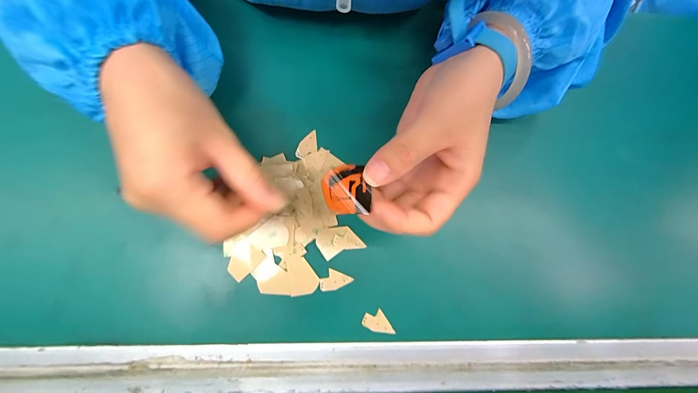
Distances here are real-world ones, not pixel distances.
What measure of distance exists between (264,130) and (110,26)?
4.62 inches

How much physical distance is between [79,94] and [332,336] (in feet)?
0.762

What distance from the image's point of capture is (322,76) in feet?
0.926

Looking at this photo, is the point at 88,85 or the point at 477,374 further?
the point at 477,374

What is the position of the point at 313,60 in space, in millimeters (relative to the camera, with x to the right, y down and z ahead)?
(-32, -121, 282)

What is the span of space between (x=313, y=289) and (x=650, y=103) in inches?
20.67

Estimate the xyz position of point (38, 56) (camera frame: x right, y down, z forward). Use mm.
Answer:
(-166, -75, 169)

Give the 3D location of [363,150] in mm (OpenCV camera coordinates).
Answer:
(13, -40, 274)

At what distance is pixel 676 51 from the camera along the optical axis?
0.412 meters

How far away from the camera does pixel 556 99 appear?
0.811 ft

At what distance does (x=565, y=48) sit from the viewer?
21.5 centimetres

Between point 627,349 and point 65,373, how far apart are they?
1.447 ft

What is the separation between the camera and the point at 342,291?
0.838 feet

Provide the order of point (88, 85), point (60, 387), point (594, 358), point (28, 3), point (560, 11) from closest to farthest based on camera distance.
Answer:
point (28, 3), point (88, 85), point (560, 11), point (60, 387), point (594, 358)

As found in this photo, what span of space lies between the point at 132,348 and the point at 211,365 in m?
0.061

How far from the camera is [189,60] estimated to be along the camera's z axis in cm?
21.2

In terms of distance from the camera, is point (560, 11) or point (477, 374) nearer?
point (560, 11)

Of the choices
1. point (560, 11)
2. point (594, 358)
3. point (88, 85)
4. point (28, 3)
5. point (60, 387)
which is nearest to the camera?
point (28, 3)

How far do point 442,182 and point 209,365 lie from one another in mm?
219

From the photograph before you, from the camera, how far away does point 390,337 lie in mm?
253

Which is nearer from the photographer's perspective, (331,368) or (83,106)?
(83,106)

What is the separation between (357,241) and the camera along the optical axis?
0.262 metres

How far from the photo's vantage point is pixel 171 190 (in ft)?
0.514
